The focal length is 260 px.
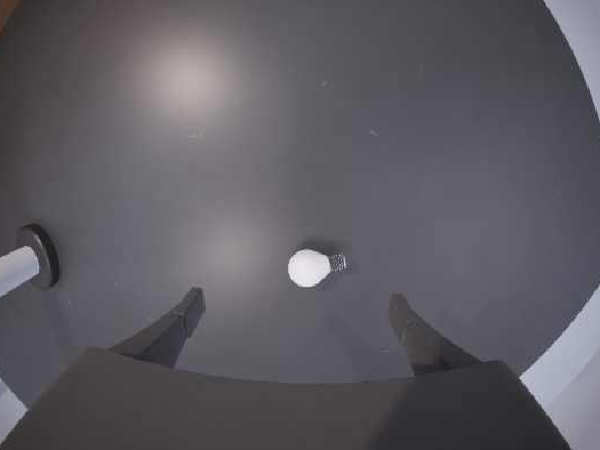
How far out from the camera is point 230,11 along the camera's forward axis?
0.173 meters

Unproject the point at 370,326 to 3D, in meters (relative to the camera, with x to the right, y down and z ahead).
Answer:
(0.073, 0.105, 0.254)

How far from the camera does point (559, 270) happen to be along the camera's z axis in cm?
24.8

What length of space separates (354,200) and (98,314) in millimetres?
331

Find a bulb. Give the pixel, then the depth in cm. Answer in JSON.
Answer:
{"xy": [313, 266], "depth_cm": 20.4}

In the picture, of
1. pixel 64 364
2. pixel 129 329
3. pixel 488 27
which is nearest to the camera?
pixel 488 27

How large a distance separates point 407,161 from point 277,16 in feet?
0.560

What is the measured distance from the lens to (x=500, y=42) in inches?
6.90

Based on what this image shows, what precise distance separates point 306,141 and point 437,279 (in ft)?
0.611

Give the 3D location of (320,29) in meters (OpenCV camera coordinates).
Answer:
(0.018, -0.165, 0.180)

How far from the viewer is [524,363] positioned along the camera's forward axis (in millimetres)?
296

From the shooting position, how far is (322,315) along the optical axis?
0.817ft

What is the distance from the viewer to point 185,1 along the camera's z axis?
167mm

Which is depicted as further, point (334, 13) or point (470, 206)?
point (470, 206)

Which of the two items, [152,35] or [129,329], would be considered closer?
[152,35]

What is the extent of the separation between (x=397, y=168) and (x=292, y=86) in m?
0.112

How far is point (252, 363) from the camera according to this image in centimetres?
26.6

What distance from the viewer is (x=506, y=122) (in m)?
0.199
